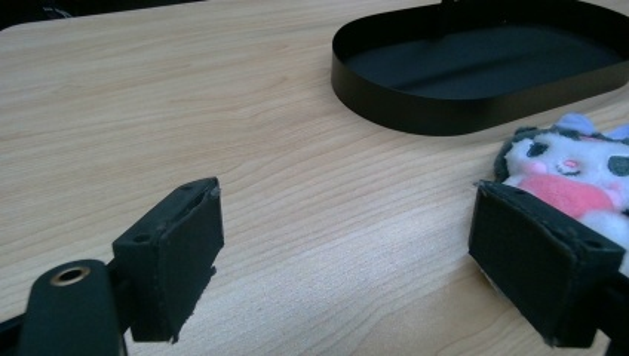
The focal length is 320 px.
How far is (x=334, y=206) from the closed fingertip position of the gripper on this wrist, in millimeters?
74

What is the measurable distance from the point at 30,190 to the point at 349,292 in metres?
0.20

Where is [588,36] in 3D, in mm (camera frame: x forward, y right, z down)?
(332, 284, -148)

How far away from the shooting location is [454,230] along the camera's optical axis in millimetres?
175

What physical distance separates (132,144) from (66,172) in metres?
0.04

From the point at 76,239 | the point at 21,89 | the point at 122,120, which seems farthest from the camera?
the point at 21,89

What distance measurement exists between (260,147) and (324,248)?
91 mm

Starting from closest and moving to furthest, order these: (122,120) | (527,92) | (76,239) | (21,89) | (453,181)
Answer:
1. (76,239)
2. (453,181)
3. (527,92)
4. (122,120)
5. (21,89)

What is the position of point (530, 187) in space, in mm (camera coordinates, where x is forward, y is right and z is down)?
(132, 89, 4)

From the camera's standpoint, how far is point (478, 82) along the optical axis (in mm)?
282

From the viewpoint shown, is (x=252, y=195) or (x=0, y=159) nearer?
(x=252, y=195)

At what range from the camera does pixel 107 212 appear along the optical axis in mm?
184

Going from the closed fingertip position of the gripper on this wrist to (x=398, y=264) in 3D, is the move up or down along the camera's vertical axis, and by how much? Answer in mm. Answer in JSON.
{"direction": "down", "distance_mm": 36}

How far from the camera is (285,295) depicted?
0.490ft

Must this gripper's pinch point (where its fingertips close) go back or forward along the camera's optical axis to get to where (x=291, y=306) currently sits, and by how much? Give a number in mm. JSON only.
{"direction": "forward", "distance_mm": 33}

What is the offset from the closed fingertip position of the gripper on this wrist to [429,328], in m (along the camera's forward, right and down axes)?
(0.026, 0.040, 0.058)

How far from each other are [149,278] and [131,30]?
1.318 feet

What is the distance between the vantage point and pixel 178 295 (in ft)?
0.23

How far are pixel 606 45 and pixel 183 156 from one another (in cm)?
41.0

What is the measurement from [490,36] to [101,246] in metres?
0.40

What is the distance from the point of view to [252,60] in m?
0.31

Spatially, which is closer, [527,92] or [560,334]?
[560,334]

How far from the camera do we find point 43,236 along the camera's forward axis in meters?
0.17

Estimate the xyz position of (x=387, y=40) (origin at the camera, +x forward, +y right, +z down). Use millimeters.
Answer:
(328, 75, -141)

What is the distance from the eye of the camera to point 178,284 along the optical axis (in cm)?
7.2

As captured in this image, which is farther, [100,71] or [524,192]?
[100,71]

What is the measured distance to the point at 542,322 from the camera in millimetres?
69
